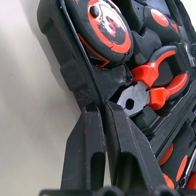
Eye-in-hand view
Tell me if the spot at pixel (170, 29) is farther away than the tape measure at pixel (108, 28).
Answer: Yes.
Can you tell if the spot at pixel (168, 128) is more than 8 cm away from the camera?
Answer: Yes.
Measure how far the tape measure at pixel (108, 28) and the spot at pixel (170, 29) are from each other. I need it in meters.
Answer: 0.103 m.
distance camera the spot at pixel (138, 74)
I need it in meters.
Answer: 0.139 m.
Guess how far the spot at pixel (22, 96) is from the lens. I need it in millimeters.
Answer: 102 mm.
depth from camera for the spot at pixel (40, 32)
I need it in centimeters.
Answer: 12.3 cm.
